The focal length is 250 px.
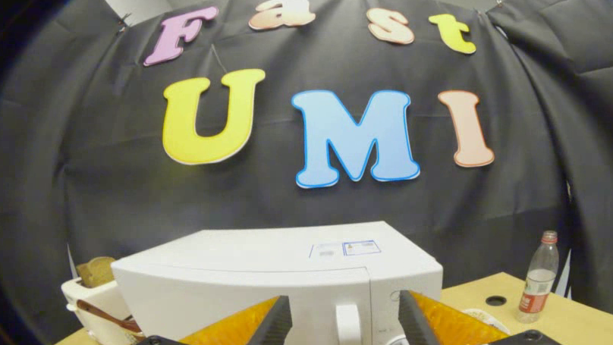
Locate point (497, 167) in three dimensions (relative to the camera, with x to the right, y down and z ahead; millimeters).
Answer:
(644, -29, 641)

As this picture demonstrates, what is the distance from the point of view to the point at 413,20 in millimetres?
815

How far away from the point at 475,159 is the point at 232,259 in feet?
2.516

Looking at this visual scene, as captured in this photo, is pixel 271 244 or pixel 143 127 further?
pixel 143 127

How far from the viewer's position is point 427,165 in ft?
2.175

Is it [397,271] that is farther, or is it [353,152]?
[353,152]

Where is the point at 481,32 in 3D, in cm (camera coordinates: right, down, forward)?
(86.0, -87.5, 81.4)

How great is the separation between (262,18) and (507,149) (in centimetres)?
111.1

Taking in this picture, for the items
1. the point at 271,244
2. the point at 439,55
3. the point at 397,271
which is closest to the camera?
the point at 397,271

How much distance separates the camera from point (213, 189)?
65.9 cm

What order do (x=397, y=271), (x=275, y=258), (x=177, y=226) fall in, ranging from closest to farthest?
(x=397, y=271) < (x=275, y=258) < (x=177, y=226)

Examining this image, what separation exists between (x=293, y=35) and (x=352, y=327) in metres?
0.950

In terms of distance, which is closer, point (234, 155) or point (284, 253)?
point (284, 253)

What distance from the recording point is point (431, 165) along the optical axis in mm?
662

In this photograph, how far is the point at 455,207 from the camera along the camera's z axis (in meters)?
0.627

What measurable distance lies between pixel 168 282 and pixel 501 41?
5.031ft

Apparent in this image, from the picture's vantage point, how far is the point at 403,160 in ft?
2.189

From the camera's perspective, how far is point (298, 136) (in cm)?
69.0

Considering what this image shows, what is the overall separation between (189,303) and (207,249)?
0.135 meters

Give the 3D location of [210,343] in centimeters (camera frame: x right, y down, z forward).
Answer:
(-4.9, 8.6, 7.8)

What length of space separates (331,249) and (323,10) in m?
1.016

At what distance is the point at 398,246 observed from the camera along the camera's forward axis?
0.939 ft

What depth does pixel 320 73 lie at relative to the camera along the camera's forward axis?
0.733 m
